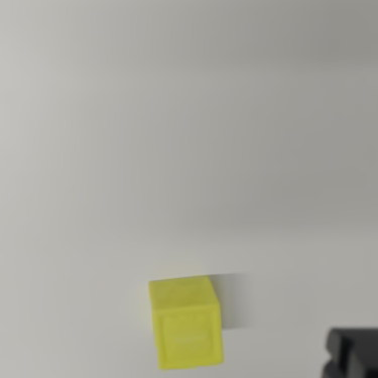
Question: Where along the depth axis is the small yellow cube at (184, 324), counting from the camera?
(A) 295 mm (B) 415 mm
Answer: (B)

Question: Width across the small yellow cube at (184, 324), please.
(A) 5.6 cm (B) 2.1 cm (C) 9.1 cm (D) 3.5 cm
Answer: (A)

